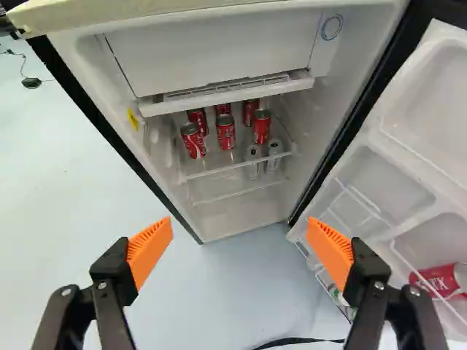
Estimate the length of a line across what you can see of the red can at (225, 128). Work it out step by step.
Actual span ≈ 10.3 cm
Opposite edges: (224, 114), (227, 148)
Apparent span = √((227 − 224)² + (148 − 114)²) = 34 px
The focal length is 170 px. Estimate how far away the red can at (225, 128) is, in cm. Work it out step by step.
Depth = focal length × actual span / apparent span = 170 × 10.3 / 34 = 51.5 cm
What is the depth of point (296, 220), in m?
0.76
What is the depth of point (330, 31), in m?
0.30
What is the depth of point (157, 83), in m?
0.29
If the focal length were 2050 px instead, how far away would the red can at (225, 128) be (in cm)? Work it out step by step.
Depth = focal length × actual span / apparent span = 2050 × 10.3 / 34 = 621.0 cm
